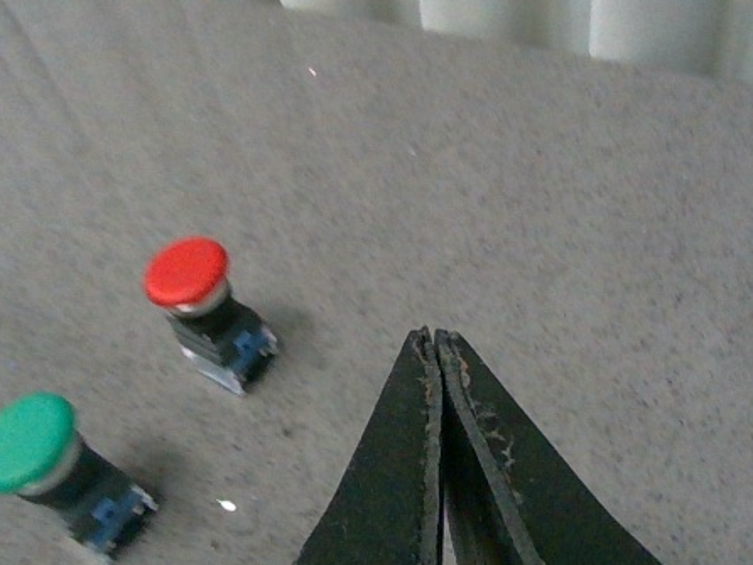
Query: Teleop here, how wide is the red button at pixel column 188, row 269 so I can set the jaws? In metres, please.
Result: about 0.036 m
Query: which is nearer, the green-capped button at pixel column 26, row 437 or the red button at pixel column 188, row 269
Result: the green-capped button
